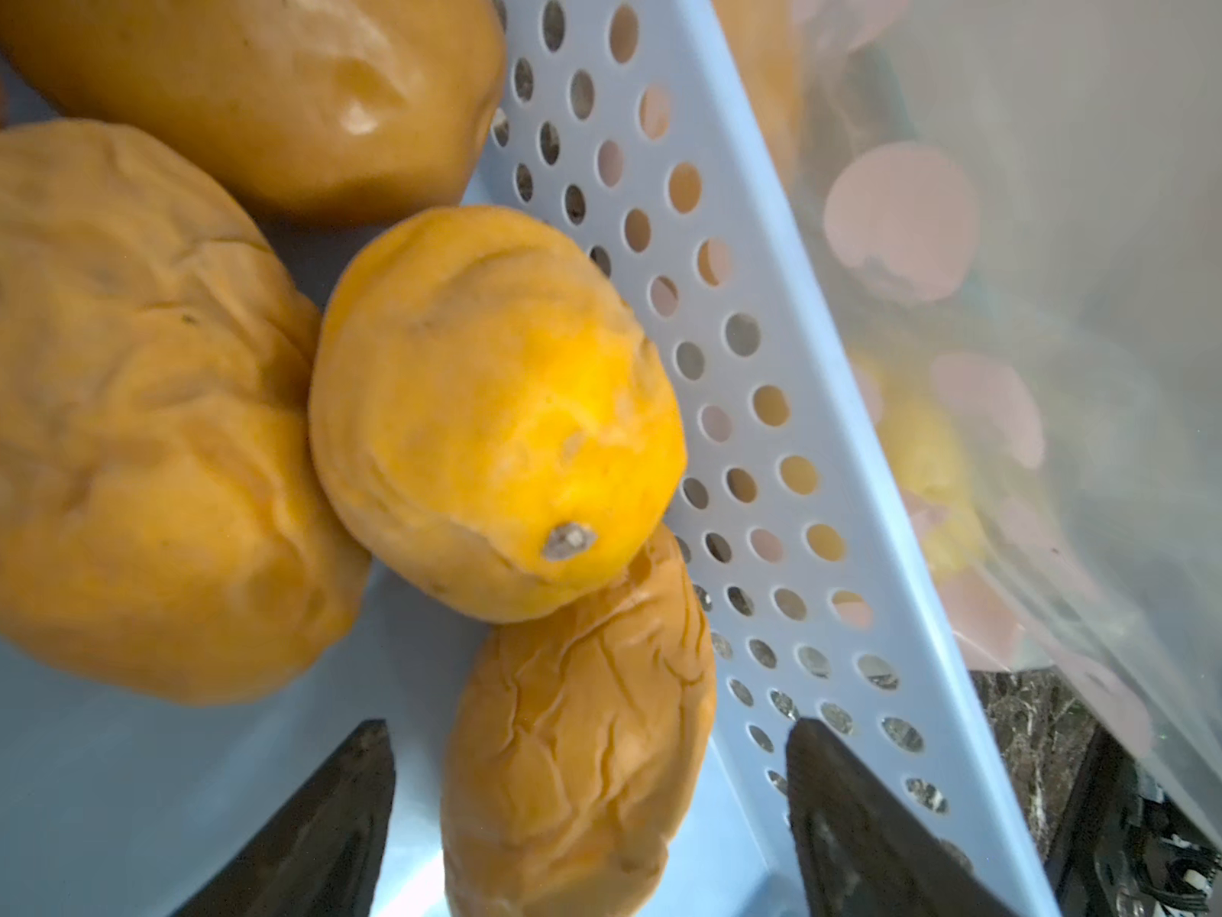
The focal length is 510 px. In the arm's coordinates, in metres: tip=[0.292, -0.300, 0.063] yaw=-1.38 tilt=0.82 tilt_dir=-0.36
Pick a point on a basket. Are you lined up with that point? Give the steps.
Basket: pixel (59, 794)
Going straight down, the gripper lands at: (591, 747)
Gap right in the picture ≈ -0.086 m
Gap up in the picture ≈ -0.008 m
Picture right, in the arm's axes = (cos(yaw), sin(yaw)) = (cos(-1.38), sin(-1.38)) = (0.190, -0.982)
Picture up, in the arm's axes = (-sin(yaw), cos(yaw)) = (0.982, 0.190)
Move = gap right * picture right + gap up * picture up = -0.086 * (0.190, -0.982) + (-0.008) * (0.982, 0.190) = (-0.024, 0.083) m
New position = tip + move = (0.292, -0.300) + (-0.024, 0.083) = (0.268, -0.217) m
Length of the move = sqrt((-0.024)^2 + 0.083^2) = 0.086 m
Lined up (within 0.02 m)? 0.086 >= 0.02, so no
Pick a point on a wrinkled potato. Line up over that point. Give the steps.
Wrinkled potato: pixel (89, 316)
Going straight down, the gripper lands at: (591, 747)
Gap right in the picture ≈ -0.078 m
Gap up in the picture ≈ 0.061 m
Picture right, in the arm's axes = (cos(yaw), sin(yaw)) = (cos(-1.38), sin(-1.38)) = (0.190, -0.982)
Picture up, in the arm's axes = (-sin(yaw), cos(yaw)) = (0.982, 0.190)
Move = gap right * picture right + gap up * picture up = -0.078 * (0.190, -0.982) + 0.061 * (0.982, 0.190) = (0.045, 0.088) m
New position = tip + move = (0.292, -0.300) + (0.045, 0.088) = (0.337, -0.212) m
Length of the move = sqrt(0.045^2 + 0.088^2) = 0.099 m
Lined up before the move (within 0.02 m)? 0.099 >= 0.02, so no
